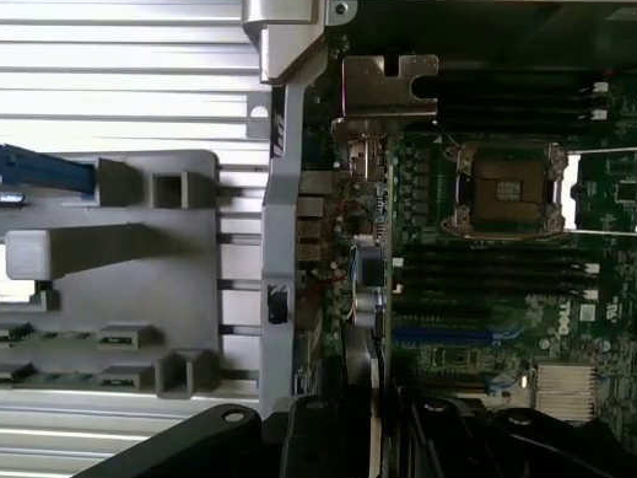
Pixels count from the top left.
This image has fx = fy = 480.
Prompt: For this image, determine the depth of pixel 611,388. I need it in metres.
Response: 0.376

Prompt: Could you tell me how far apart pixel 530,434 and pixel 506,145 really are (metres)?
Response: 0.315

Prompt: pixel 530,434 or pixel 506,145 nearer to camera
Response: pixel 530,434

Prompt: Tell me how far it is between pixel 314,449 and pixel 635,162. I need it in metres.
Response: 0.377

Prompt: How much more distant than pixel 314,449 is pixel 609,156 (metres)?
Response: 0.273

